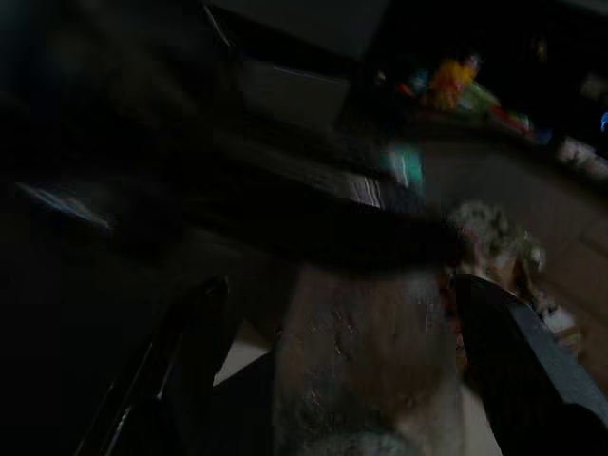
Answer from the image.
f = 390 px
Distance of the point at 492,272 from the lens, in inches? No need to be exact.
45 inches
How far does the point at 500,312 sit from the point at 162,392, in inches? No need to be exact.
3 inches
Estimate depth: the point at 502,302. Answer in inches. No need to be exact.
3 inches
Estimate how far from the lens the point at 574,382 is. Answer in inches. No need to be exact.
3 inches
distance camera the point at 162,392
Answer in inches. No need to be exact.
3 inches
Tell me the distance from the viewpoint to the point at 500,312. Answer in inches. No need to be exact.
3 inches
